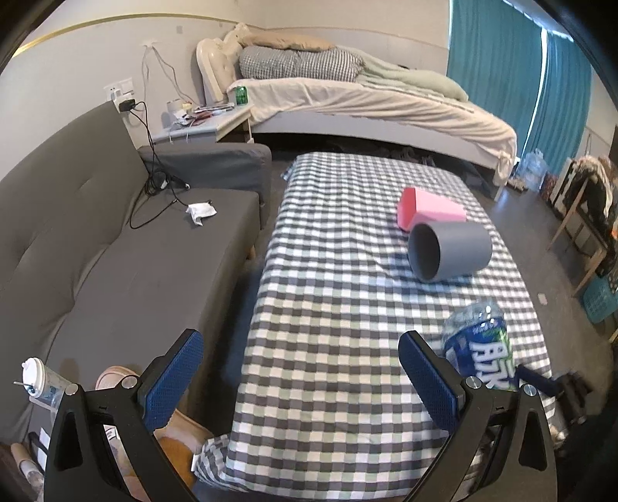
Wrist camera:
- Compared to the pink cup at <431, 206>, how much farther from the lens is the grey sofa at <116, 247>?
- From the viewpoint, the grey sofa at <116, 247> is farther than the pink cup at <431, 206> by approximately 321 mm.
- depth of pixel <193, 175>
- The distance between the lens and pixel <193, 175> is 763 mm.
- I'm trying to figure out if the bed at <367, 104> or the crumpled tissue at <201, 210> is closer to the camera. Which?
- Of the bed at <367, 104> and the crumpled tissue at <201, 210>, the shallower in depth is the crumpled tissue.
- i need the depth for the grey cup at <450, 251>
- The estimated depth of the grey cup at <450, 251> from the camera is 214 mm.
- What distance separates pixel <417, 231> from the camera?
- The picture puts pixel <417, 231> at a depth of 257 mm.
